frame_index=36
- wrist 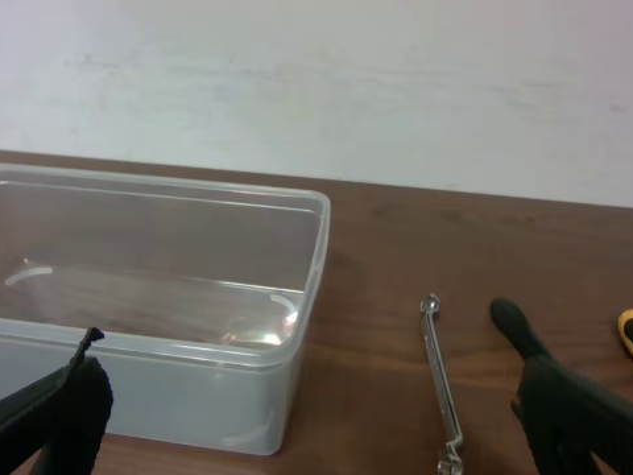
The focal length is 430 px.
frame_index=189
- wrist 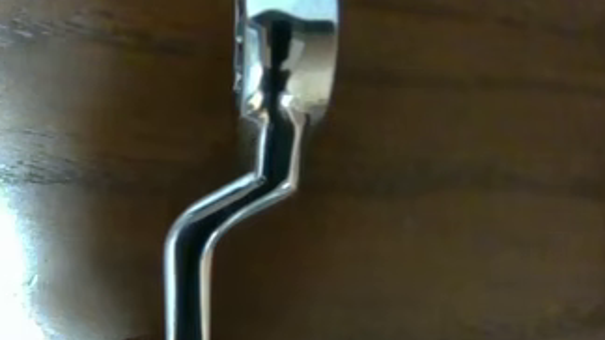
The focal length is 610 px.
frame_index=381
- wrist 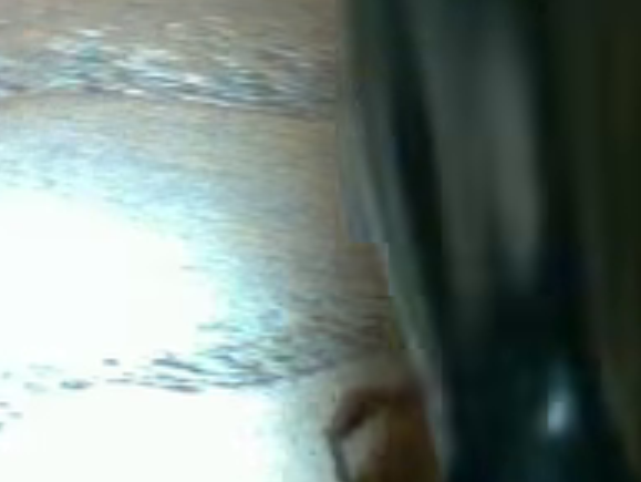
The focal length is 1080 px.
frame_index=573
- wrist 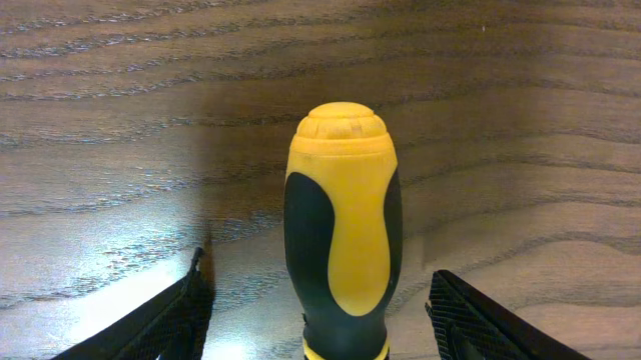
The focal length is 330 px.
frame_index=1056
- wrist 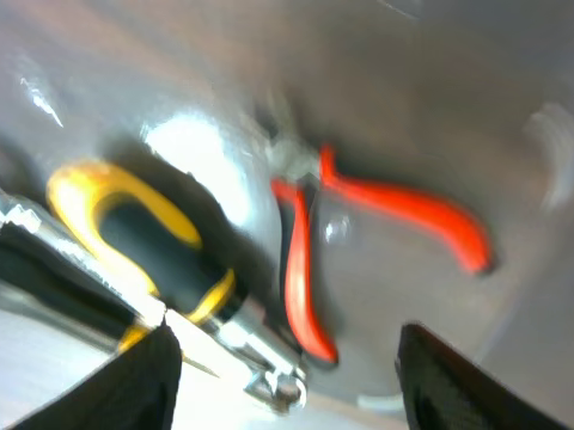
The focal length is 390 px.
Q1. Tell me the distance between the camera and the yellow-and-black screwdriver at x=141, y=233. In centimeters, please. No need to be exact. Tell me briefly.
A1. Approximately 14 cm.

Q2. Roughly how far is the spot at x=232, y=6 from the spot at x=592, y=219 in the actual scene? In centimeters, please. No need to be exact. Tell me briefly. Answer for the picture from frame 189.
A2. That's roughly 6 cm.

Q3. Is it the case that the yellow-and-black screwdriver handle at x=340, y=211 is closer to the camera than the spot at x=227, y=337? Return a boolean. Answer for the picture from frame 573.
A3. true

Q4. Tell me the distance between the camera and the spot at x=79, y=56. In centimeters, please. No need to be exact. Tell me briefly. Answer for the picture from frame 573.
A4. Close to 8 cm.

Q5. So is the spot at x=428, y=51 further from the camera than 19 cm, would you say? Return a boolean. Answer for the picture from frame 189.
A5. false

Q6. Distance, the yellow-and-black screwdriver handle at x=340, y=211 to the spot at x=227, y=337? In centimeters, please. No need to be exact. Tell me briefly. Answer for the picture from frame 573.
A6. Just about 6 cm.

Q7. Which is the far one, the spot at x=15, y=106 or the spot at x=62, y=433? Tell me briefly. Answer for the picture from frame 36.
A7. My answer is the spot at x=15, y=106.

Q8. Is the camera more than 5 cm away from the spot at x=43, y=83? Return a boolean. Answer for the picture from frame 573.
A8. true

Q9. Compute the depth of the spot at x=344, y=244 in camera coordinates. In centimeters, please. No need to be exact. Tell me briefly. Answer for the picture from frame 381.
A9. Maybe 9 cm.

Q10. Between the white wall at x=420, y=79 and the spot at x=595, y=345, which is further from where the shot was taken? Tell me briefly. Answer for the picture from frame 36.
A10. The white wall at x=420, y=79.

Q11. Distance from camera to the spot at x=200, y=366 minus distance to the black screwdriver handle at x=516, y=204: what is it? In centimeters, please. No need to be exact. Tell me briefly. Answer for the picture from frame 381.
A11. The spot at x=200, y=366 is 3 cm farther back.

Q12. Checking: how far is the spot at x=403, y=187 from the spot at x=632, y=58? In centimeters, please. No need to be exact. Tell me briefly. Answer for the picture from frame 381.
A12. I get 2 cm.

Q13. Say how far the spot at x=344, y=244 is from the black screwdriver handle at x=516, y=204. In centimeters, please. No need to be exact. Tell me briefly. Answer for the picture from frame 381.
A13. roughly 2 cm

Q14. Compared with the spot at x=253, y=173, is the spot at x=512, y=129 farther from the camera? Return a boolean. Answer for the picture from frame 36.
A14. false

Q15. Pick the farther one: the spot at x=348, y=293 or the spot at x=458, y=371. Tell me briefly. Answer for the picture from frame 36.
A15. The spot at x=348, y=293, it's more distant.

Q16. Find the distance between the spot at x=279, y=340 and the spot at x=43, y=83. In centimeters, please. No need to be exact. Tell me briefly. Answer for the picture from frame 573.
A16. Straight line: 10 cm.

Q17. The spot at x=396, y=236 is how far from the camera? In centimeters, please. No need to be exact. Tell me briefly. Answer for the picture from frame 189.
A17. 9 cm or so.

